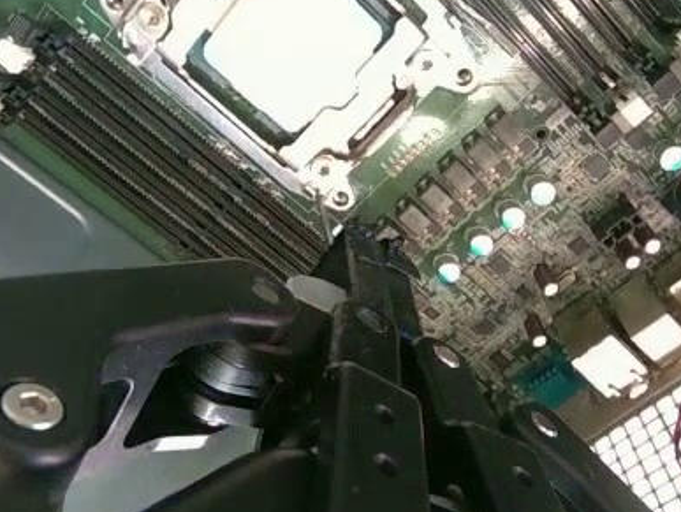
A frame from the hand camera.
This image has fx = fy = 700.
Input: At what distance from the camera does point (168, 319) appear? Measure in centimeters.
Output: 9.2 centimeters.
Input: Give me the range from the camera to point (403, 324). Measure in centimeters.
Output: 13.3 centimeters.
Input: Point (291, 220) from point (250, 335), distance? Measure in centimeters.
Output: 14.2 centimeters.
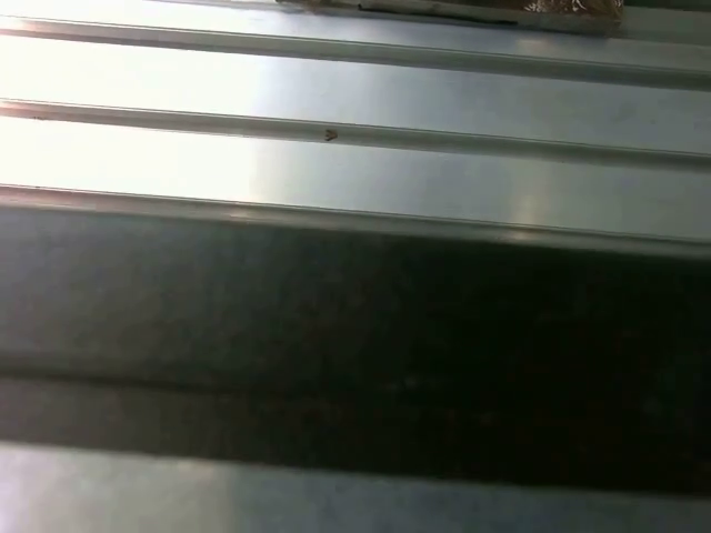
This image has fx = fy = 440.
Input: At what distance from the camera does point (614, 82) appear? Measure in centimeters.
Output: 20.2 centimeters.
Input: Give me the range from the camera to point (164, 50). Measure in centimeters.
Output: 20.4 centimeters.
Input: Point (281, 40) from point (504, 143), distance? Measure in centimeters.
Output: 11.3 centimeters.
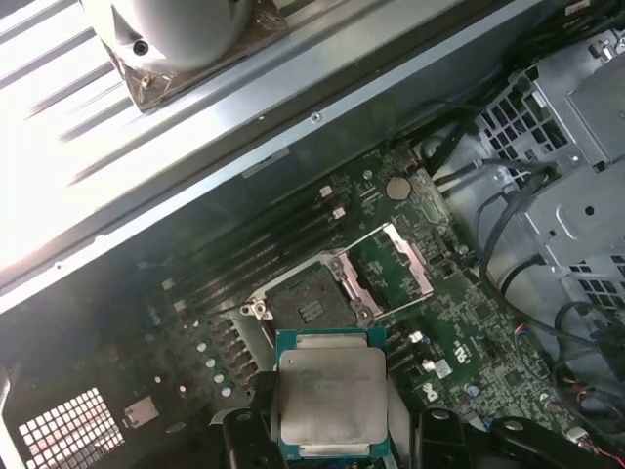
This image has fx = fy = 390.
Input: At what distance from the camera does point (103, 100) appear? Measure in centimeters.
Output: 36.5 centimeters.
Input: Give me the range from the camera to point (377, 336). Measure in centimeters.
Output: 16.3 centimeters.
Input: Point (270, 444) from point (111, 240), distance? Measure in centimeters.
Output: 12.6 centimeters.
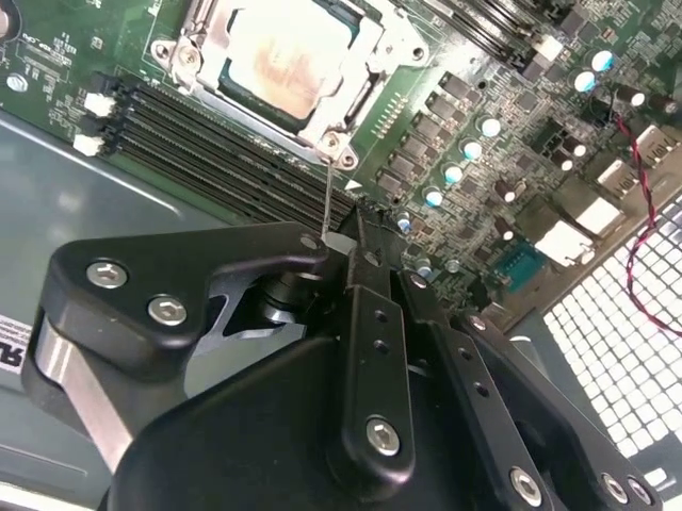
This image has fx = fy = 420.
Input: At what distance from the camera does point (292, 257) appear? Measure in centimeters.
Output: 10.2 centimeters.
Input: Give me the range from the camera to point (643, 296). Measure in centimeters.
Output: 16.6 centimeters.
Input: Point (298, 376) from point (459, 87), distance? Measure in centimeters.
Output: 15.1 centimeters.
